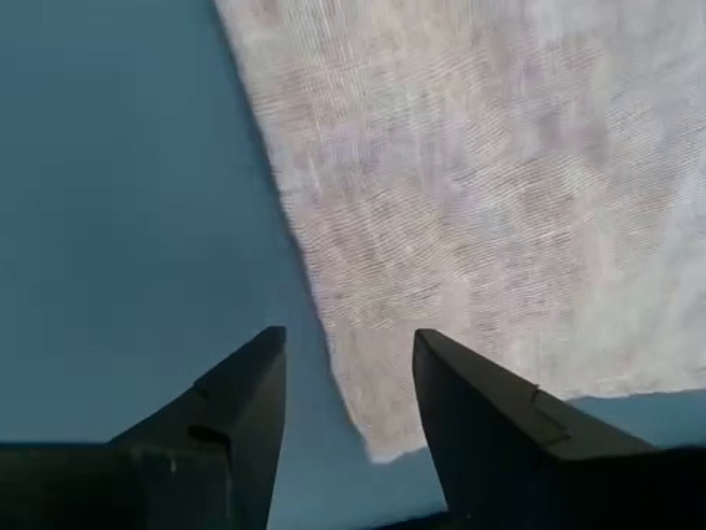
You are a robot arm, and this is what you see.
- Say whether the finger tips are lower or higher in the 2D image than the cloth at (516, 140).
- lower
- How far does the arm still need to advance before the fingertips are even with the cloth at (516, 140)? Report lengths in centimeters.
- 4 cm
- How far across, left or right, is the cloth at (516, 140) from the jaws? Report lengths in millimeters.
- right by 51 mm
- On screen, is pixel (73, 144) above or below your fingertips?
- above
